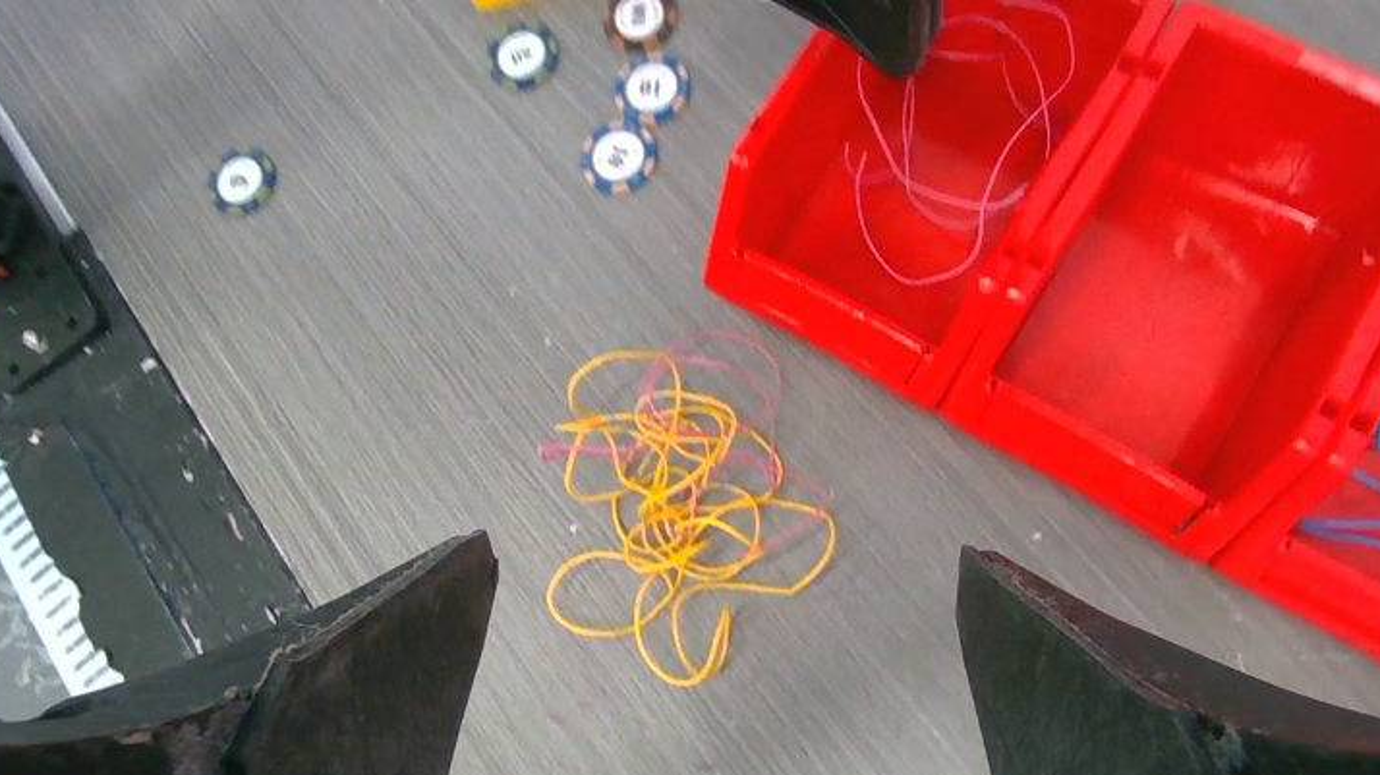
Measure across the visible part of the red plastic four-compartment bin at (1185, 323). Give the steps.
True size ≈ 18.3 cm
Edges: (1108, 507), (1353, 66)
Apparent size = √((1353 - 1108)² + (507 - 66)²) = 504 px
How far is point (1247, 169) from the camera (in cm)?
36.4
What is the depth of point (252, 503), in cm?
42.8
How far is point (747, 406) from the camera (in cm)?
39.8
